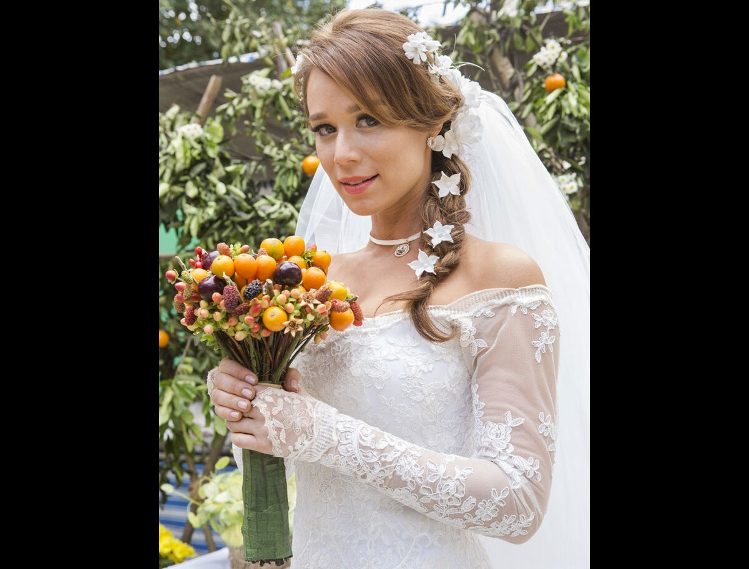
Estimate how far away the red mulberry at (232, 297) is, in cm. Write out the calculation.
Endpoints: (230, 285), (231, 312)
True size ~ 4.9 cm
Apparent size = sqrt((231 - 230)**2 + (312 - 285)**2) = 27 px
Focal length ~ 700 px
Depth = focal length * true size / apparent size = 700 * 4.9 / 27 = 127.0 cm
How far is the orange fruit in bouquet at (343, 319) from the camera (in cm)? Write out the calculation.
Endpoints: (329, 318), (354, 318)
True size ~ 4.7 cm
Apparent size = 354 - 329 = 25 px
Depth = focal length * true size / apparent size = 700 * 4.7 / 25 = 131.6 cm
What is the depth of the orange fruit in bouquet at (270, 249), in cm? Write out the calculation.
Endpoints: (262, 240), (283, 256)
True size ~ 5.0 cm
Apparent size = sqrt((283 - 262)**2 + (256 - 240)**2) = 26 px
Depth = focal length * true size / apparent size = 700 * 5.0 / 26 = 134.6 cm
